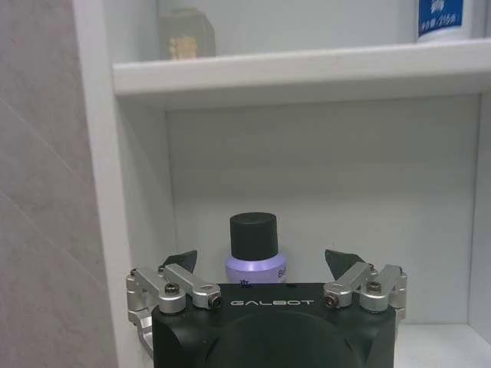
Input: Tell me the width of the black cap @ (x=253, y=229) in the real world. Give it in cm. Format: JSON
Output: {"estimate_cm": 3.3}
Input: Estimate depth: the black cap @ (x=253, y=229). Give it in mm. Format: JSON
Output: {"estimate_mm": 208}
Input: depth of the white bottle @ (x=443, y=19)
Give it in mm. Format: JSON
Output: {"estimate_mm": 212}
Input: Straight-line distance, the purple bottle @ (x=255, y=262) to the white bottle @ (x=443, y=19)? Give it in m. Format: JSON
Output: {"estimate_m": 0.218}
